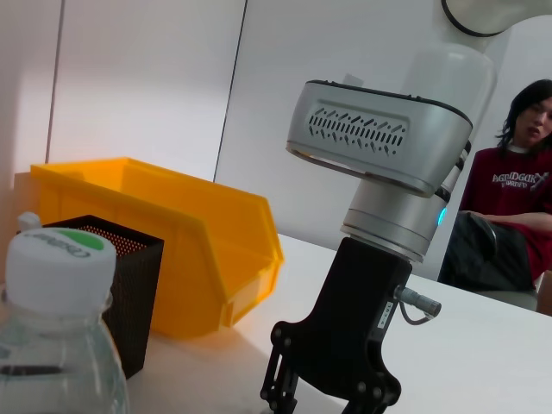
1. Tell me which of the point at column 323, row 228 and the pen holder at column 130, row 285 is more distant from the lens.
The point at column 323, row 228.
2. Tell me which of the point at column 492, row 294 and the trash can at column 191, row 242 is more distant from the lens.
The point at column 492, row 294.
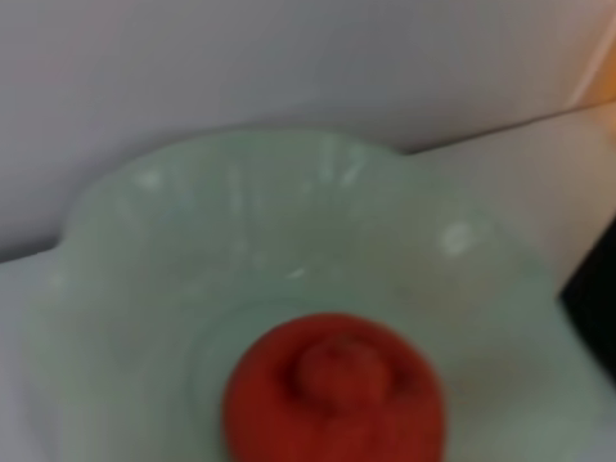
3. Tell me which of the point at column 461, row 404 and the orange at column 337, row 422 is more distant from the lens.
The point at column 461, row 404.
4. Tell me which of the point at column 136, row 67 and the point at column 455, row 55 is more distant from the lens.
The point at column 455, row 55.
